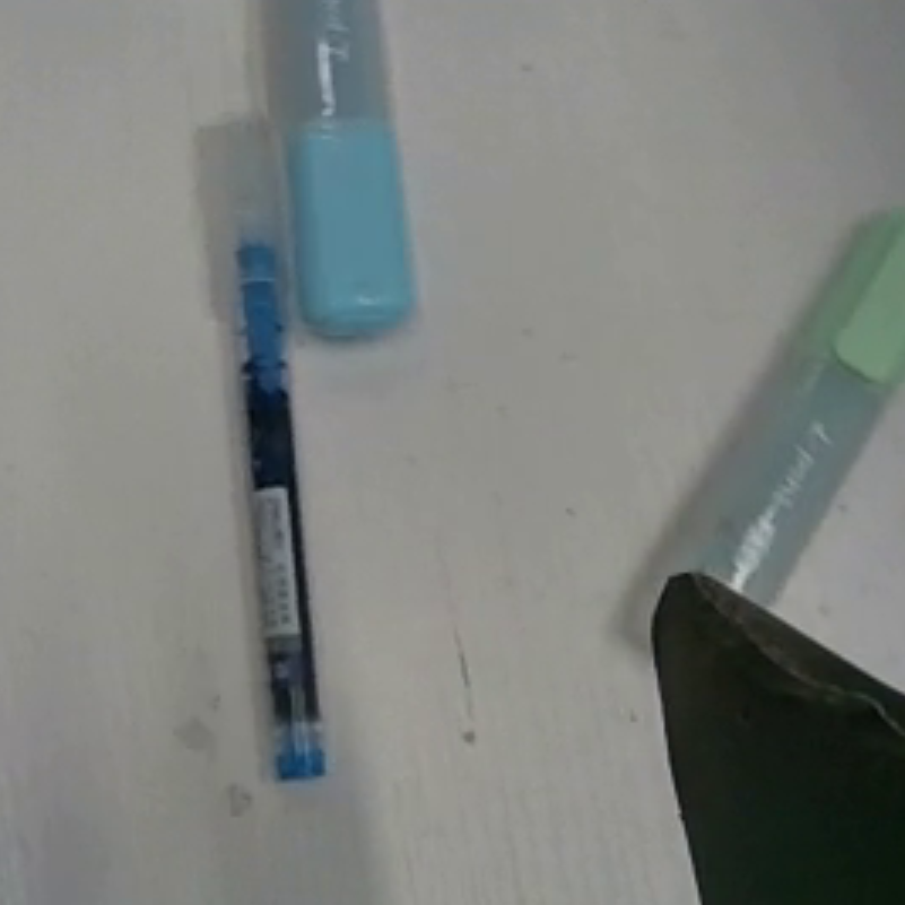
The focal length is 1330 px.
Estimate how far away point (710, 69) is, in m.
0.316
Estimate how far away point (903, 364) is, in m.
0.287
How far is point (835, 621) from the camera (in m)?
0.287
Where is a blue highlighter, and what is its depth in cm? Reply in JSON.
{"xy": [330, 106], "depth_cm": 28.3}
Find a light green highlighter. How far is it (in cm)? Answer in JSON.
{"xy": [872, 320], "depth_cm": 28.7}
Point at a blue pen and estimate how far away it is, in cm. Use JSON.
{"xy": [276, 520], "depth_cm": 26.9}
